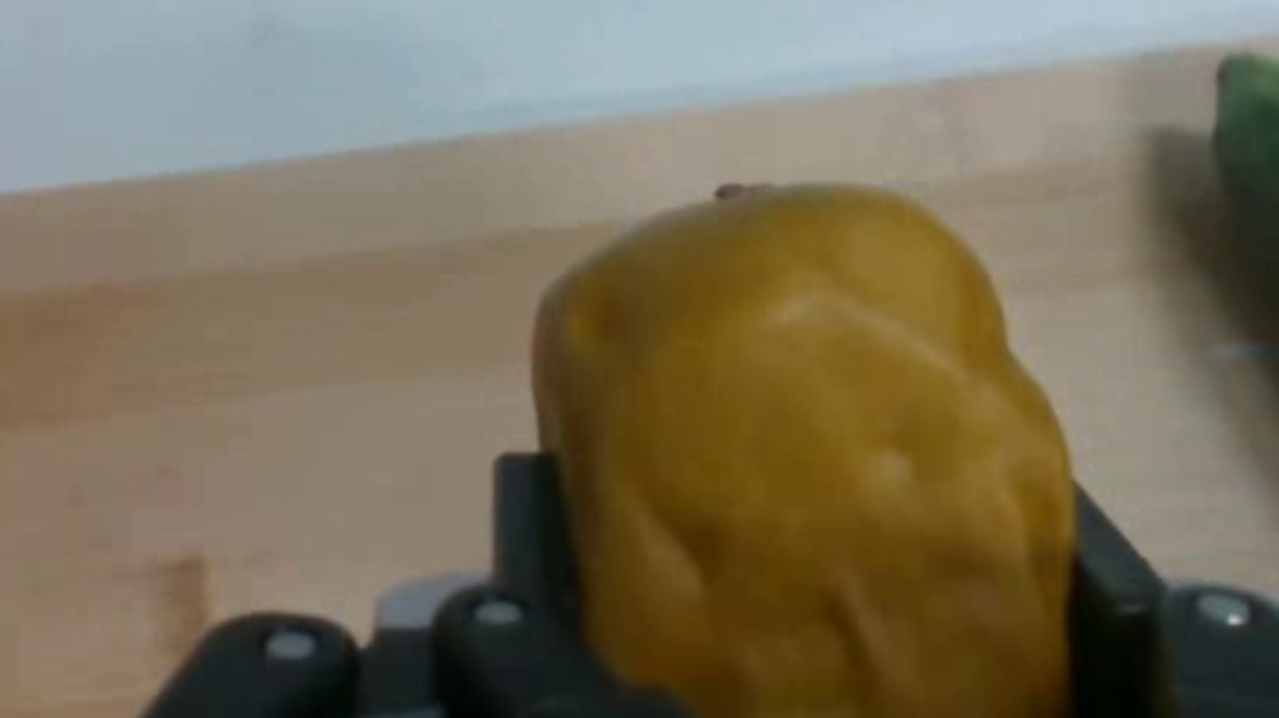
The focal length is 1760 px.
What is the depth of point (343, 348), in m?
0.311
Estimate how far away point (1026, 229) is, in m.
0.317
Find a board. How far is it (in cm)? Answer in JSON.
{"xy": [223, 375], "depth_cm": 30.9}
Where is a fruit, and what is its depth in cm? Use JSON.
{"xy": [813, 477], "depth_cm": 14.2}
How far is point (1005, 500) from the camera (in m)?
0.143
